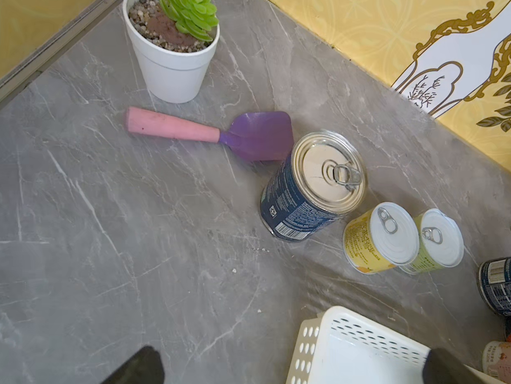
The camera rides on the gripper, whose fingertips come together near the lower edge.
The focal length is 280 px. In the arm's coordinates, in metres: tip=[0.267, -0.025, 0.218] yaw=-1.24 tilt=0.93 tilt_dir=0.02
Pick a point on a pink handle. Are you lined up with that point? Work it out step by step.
Pink handle: at (150, 123)
Spot straight below the gripper: (207, 342)
Gap right in the picture ≈ -0.085 m
Gap up in the picture ≈ 0.204 m
Picture right, in the arm's axes = (cos(yaw), sin(yaw)) = (cos(-1.24), sin(-1.24)) = (0.325, -0.946)
Picture up, in the arm's axes = (-sin(yaw), cos(yaw)) = (0.946, 0.325)
Move = gap right × picture right + gap up × picture up = -0.085 × (0.325, -0.946) + 0.204 × (0.946, 0.325) = (0.165, 0.147) m
Goal = tip + move = (0.267, -0.025) + (0.165, 0.147) = (0.432, 0.122) m
Length of the move = √(0.165² + 0.147²) = 0.221 m
Lined up (within 0.02 m)? 0.221 ≥ 0.02, so no
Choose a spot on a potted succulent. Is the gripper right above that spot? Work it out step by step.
Potted succulent: at (169, 8)
Spot straight below the gripper: (207, 342)
Gap right in the picture ≈ -0.078 m
Gap up in the picture ≈ 0.276 m
Picture right, in the arm's axes = (cos(yaw), sin(yaw)) = (cos(-1.24), sin(-1.24)) = (0.325, -0.946)
Picture up, in the arm's axes = (-sin(yaw), cos(yaw)) = (0.946, 0.325)
Move = gap right × picture right + gap up × picture up = -0.078 × (0.325, -0.946) + 0.276 × (0.946, 0.325) = (0.236, 0.163) m
Goal = tip + move = (0.267, -0.025) + (0.236, 0.163) = (0.503, 0.138) m
Length of the move = √(0.236² + 0.163²) = 0.287 m
Lined up (within 0.02 m)? 0.287 ≥ 0.02, so no
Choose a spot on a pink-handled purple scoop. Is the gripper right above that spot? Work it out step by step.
Pink-handled purple scoop: at (257, 137)
Spot straight below the gripper: (207, 342)
Gap right in the picture ≈ 0.040 m
Gap up in the picture ≈ 0.233 m
Picture right, in the arm's axes = (cos(yaw), sin(yaw)) = (cos(-1.24), sin(-1.24)) = (0.325, -0.946)
Picture up, in the arm's axes = (-sin(yaw), cos(yaw)) = (0.946, 0.325)
Move = gap right × picture right + gap up × picture up = 0.040 × (0.325, -0.946) + 0.233 × (0.946, 0.325) = (0.233, 0.038) m
Goal = tip + move = (0.267, -0.025) + (0.233, 0.038) = (0.500, 0.013) m
Length of the move = √(0.233² + 0.038²) = 0.236 m
Lined up (within 0.02 m)? 0.236 ≥ 0.02, so no
